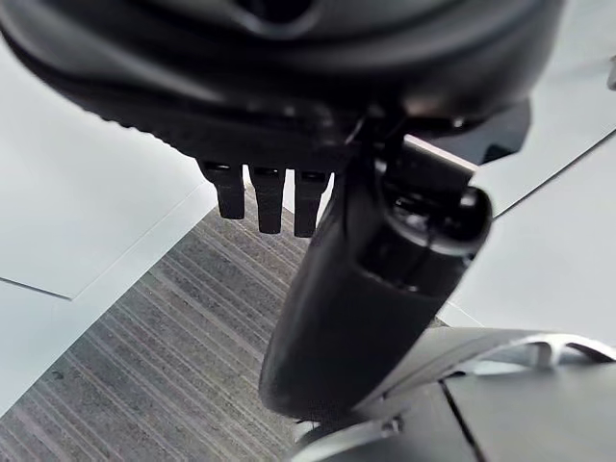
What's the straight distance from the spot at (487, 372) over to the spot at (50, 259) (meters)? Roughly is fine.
0.58 m
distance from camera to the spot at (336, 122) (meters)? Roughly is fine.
0.06 m
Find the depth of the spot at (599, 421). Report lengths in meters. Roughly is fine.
0.08 m
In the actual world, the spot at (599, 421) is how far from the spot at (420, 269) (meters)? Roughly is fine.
0.07 m
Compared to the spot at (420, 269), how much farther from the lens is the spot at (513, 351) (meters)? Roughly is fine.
0.04 m
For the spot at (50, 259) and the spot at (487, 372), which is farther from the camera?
the spot at (50, 259)
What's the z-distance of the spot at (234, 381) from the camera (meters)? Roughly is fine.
0.60 m
